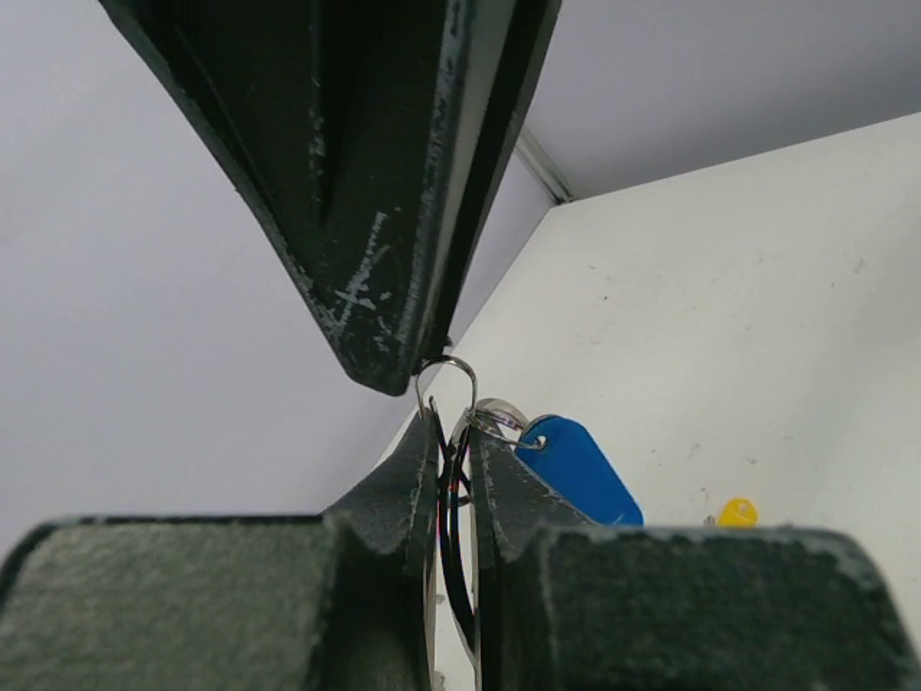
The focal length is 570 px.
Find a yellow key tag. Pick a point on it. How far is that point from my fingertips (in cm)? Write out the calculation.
Where the fingertips would meet: pixel (461, 419), depth ≈ 14.9 cm
Yellow key tag: pixel (740, 514), depth ≈ 39.7 cm
Forward = object depth − fingertip depth = 39.7 − 14.9 = 24.8 cm
Right of the fingertips ≈ 19.8 cm
Down from the fingertips ≈ 9.8 cm
Distance = √(forward² + right² + down²) = √(24.8² + 19.8² + 9.8²) = 33.2 cm
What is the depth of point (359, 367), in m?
0.11
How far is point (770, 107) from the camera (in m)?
0.68
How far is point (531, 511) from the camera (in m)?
0.08
